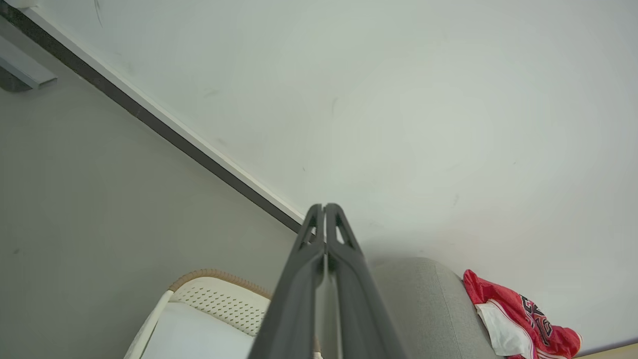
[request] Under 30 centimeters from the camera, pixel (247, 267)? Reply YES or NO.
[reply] NO
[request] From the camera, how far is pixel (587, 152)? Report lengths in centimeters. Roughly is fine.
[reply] It's roughly 57 centimeters from the lens.
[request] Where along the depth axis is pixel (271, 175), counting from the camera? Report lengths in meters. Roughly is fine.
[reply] It's about 0.70 meters away.
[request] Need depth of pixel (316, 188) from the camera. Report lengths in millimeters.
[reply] Looks like 708 millimeters.
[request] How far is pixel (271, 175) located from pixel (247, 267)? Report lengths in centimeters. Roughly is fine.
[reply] My estimate is 25 centimeters.
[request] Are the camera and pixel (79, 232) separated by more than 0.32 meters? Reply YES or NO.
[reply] YES
